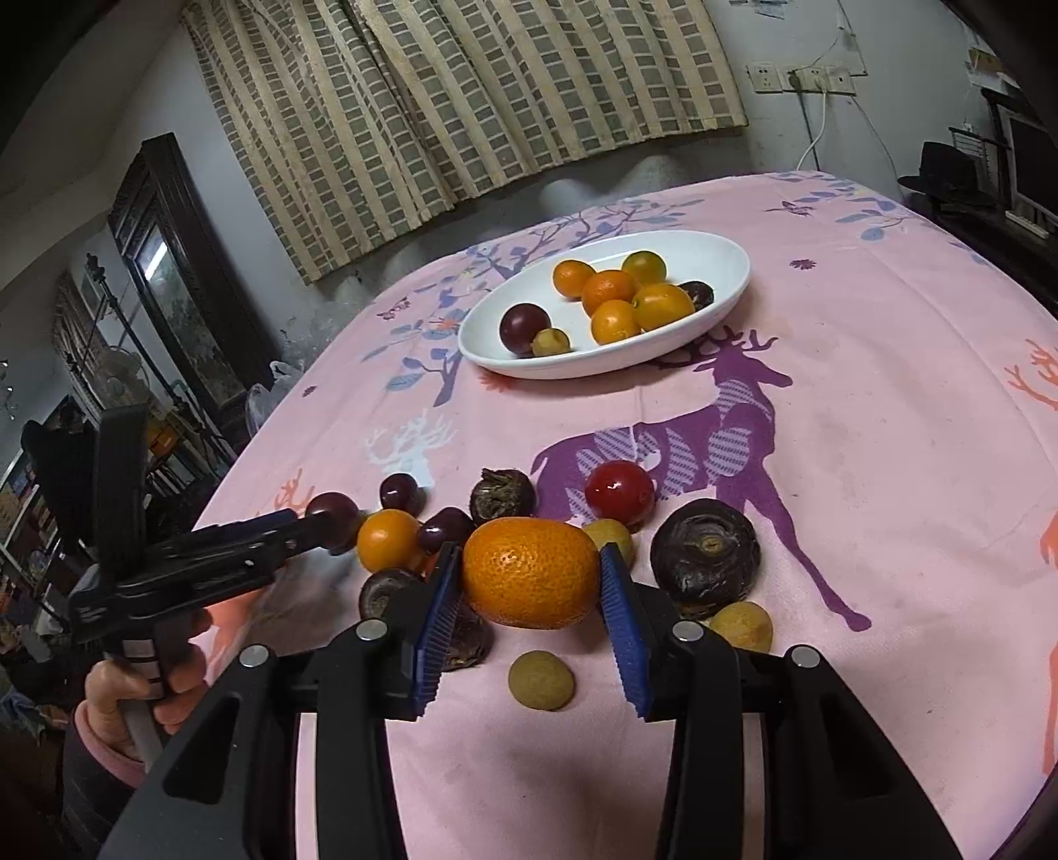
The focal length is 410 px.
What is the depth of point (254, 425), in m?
1.101
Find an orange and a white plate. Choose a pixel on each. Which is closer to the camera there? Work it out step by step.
Orange: at (530, 571), depth: about 11.0 cm
White plate: at (692, 255), depth: about 33.1 cm
Depths: 11.0 < 33.1
Answer: orange
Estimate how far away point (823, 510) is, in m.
0.139
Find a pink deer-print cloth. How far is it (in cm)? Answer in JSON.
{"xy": [854, 407], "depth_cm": 16.5}
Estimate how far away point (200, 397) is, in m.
1.466
